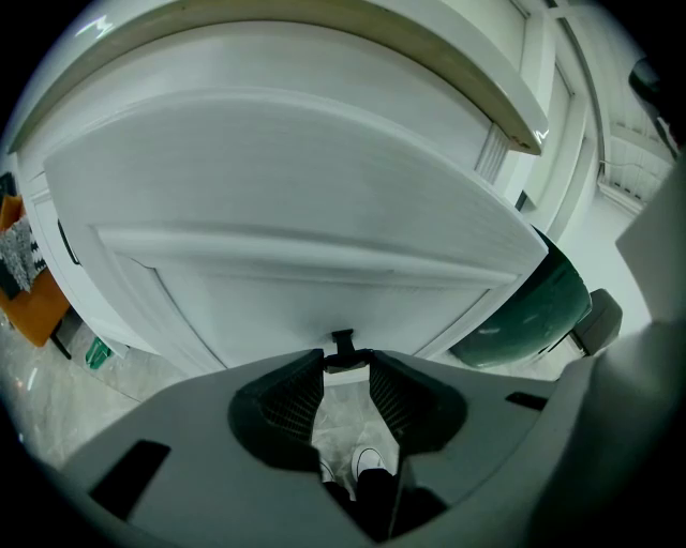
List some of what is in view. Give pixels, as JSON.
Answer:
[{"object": "dark green bin", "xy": [524, 321]}]

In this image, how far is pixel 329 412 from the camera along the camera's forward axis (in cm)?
40.8

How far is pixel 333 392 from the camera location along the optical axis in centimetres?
44.5

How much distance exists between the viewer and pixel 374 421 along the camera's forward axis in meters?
0.411
